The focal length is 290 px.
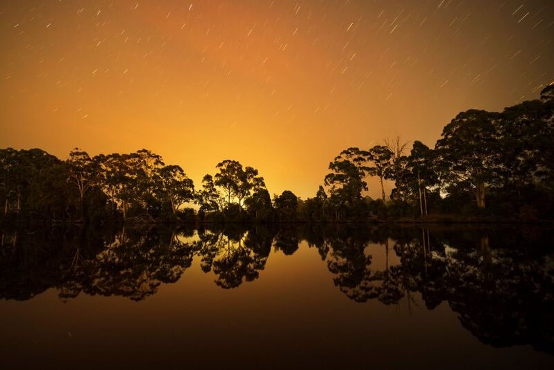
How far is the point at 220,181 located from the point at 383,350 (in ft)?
162

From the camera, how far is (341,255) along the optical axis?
13.1 m

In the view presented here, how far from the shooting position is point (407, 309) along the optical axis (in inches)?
231

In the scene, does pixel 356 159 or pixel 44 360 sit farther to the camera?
pixel 356 159

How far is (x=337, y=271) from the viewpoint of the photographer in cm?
979

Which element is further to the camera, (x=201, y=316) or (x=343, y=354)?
(x=201, y=316)

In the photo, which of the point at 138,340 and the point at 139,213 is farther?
the point at 139,213

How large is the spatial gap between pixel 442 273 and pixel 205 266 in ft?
26.2

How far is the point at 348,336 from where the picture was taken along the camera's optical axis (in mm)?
4637

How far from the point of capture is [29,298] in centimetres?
674

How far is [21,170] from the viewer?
158 feet

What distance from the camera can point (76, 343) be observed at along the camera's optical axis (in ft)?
14.5

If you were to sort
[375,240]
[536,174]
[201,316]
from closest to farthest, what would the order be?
[201,316] → [375,240] → [536,174]

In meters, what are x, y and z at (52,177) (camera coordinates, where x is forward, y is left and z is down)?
(45.16, 35.11, -1.19)

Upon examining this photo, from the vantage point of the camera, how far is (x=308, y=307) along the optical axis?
244 inches

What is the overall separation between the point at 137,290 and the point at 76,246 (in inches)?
481

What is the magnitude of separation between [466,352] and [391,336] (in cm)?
100

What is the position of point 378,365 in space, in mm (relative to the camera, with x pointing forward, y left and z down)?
(3742, -1309, 2339)

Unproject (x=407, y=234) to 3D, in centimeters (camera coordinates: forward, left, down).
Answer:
(2311, -1042, 400)

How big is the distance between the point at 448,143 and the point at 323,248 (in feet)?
105

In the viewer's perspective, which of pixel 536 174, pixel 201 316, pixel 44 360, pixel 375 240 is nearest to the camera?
pixel 44 360

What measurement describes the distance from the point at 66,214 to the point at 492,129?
216 feet

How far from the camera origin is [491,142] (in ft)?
111
